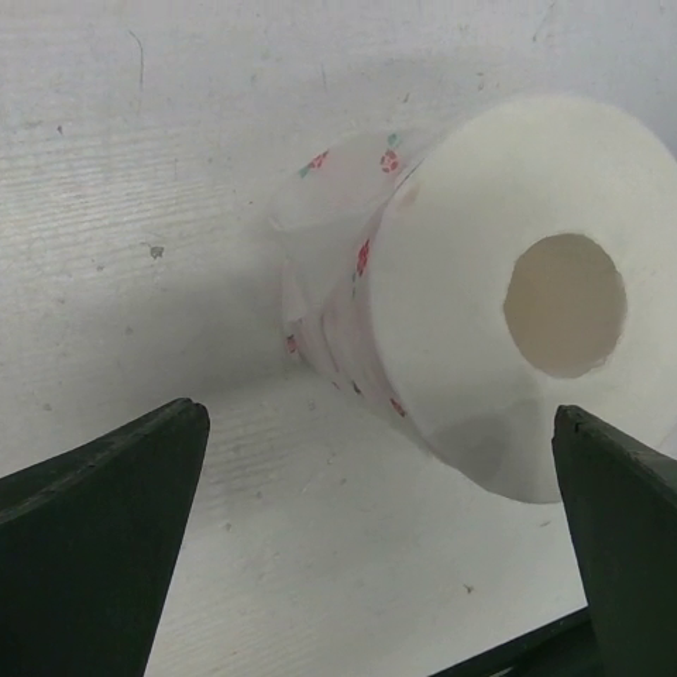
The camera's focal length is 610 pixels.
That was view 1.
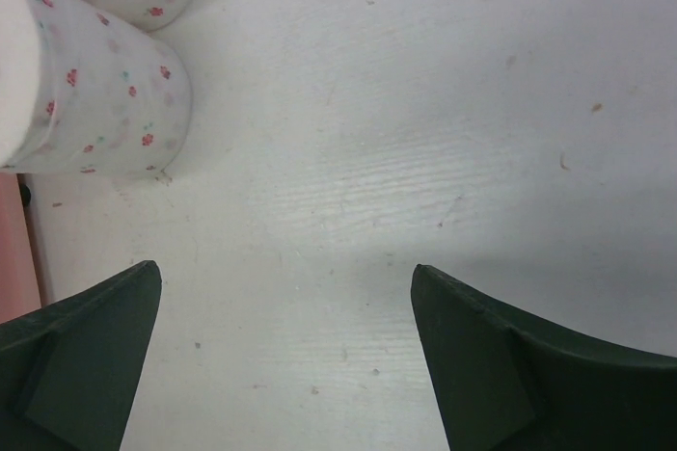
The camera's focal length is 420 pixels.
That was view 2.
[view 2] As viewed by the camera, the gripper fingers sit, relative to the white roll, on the right.
